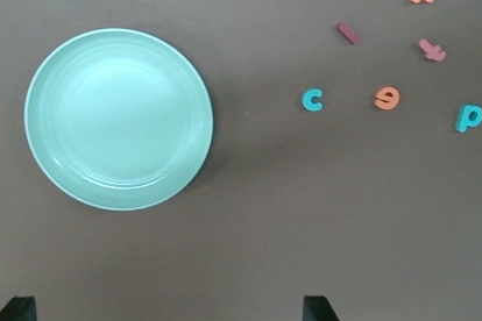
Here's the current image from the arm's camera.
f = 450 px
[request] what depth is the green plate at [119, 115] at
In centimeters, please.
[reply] 49.4
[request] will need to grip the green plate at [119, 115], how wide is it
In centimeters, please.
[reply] 19.7
